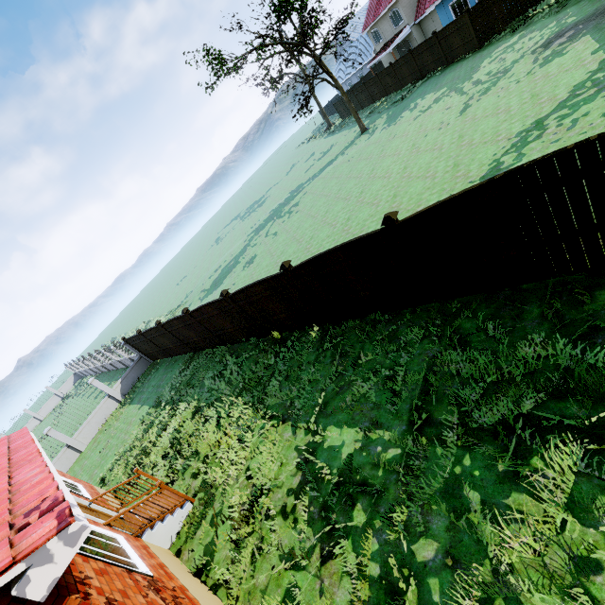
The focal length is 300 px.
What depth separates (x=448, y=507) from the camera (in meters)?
4.32

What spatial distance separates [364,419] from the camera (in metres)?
6.27

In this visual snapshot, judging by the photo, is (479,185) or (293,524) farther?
(293,524)

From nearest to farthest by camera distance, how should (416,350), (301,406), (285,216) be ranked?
(416,350) → (301,406) → (285,216)

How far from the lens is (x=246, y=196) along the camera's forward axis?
224 ft

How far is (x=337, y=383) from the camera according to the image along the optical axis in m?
7.54

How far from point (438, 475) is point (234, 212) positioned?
60.7 metres

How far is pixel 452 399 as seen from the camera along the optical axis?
5285 mm

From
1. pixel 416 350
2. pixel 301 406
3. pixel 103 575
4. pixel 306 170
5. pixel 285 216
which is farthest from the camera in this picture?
pixel 306 170

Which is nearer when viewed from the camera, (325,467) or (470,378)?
(470,378)

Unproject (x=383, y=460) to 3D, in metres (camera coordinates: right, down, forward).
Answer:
(1.44, 2.83, 5.41)

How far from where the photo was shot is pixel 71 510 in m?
3.26

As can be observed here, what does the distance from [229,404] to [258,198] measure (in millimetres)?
43495

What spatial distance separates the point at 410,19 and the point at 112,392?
152 feet

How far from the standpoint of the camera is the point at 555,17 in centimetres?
1508

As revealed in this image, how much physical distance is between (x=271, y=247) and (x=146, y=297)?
161 feet

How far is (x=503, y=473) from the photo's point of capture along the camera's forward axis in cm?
417

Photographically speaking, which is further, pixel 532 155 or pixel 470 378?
pixel 532 155

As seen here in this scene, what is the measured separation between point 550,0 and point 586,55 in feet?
37.3

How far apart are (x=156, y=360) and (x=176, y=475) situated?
1285 centimetres

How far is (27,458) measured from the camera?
6.14 m

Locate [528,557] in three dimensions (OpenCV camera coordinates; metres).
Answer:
(2.60, 2.93, 3.48)

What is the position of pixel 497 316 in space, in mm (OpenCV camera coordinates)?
(3791, 266, 5875)
